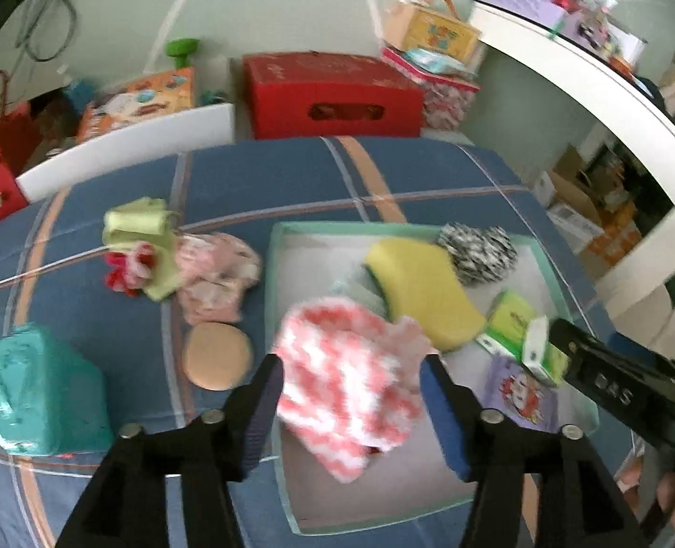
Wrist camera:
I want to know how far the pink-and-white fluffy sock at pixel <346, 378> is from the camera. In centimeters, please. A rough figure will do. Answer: 15
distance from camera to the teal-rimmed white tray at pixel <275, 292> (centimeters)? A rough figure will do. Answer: 22
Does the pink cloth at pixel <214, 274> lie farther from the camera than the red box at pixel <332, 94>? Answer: No
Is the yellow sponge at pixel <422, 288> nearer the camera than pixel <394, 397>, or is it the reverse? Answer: pixel <394, 397>
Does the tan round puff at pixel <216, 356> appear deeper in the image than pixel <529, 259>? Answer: No
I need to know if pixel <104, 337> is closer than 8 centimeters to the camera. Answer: No
